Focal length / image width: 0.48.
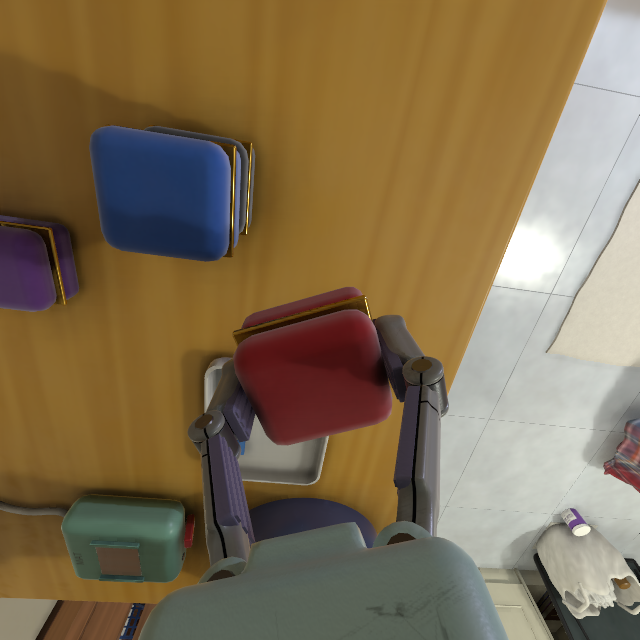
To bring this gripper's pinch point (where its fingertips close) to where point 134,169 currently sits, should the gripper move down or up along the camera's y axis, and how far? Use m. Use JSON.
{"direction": "up", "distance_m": 0.075}

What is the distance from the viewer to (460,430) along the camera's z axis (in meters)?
1.48

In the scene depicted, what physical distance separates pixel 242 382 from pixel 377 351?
48mm

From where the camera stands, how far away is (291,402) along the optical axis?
114mm

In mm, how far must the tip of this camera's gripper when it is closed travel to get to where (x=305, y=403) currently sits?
18

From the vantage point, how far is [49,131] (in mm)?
179

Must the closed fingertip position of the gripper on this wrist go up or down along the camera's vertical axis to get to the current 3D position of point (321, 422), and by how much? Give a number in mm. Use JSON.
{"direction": "down", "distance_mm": 18}

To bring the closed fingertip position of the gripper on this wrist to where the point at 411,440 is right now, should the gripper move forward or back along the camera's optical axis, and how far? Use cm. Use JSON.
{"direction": "back", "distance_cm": 5.2}

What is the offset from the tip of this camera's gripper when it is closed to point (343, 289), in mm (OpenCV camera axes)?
(11, -31, 0)

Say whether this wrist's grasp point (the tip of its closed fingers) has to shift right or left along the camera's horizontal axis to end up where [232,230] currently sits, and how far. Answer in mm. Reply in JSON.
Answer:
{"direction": "left", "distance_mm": 39}

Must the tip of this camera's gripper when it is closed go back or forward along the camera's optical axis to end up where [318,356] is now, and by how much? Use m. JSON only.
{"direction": "back", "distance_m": 0.022}

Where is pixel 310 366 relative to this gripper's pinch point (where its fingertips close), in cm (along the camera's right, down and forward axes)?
(-0.1, -0.4, -2.1)

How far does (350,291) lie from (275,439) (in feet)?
0.21

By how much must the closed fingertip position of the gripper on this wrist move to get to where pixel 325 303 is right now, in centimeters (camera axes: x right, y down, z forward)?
(0.4, -2.5, -0.5)

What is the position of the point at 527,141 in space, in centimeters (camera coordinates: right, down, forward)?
(12.1, -10.4, 18.9)

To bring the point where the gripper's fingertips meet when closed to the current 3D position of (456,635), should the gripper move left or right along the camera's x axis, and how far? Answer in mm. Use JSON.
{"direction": "right", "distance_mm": 18}

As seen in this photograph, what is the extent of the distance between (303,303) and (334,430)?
0.05 meters

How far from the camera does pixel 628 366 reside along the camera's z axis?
4.442ft

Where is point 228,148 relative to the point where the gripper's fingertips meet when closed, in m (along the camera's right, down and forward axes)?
(-0.036, -0.090, 0.007)

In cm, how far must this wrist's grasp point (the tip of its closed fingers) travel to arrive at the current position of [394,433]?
19.0
